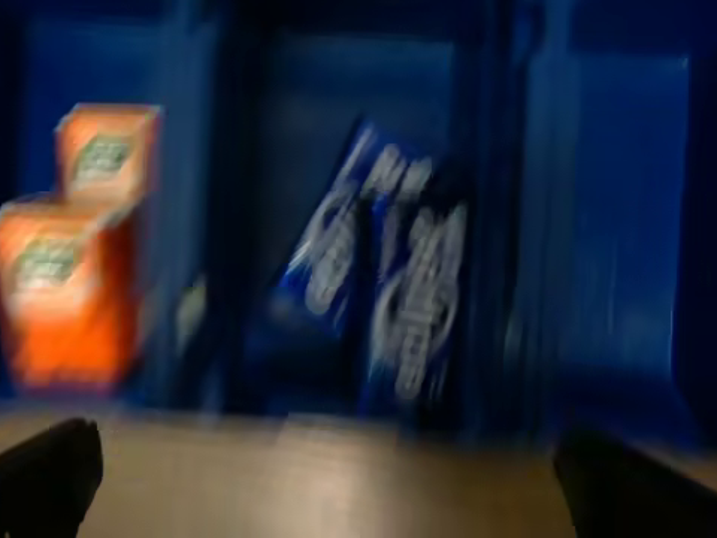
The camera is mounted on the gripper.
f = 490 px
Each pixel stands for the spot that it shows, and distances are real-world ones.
- point column 347, row 175 / point column 99, row 172 distance: 10 cm
- range to point column 103, row 319: 17 cm
- more distant of point column 347, row 175 / point column 99, row 172: point column 347, row 175
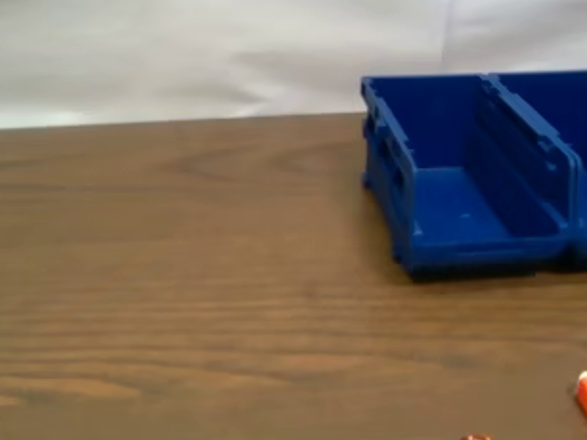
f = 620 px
- point column 394, row 307 / point column 54, row 71 distance: 40 cm
- range to point column 389, row 196: 42 cm
- more distant of point column 324, row 337 / point column 92, row 245: point column 92, row 245
